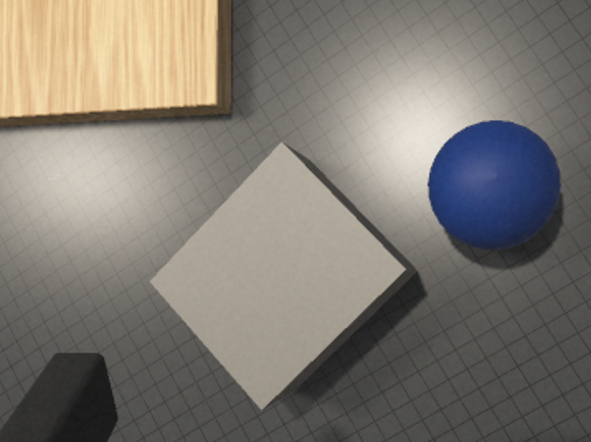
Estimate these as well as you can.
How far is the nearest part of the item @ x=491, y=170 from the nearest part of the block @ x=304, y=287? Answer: 1.8 centimeters
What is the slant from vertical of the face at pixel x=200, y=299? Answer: 90 deg
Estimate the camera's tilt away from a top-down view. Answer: 18 deg
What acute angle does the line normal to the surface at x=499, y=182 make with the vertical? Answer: 8 deg
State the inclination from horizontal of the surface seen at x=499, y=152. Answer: 21 deg
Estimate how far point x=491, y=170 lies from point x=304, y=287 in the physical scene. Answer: 7.1 centimeters
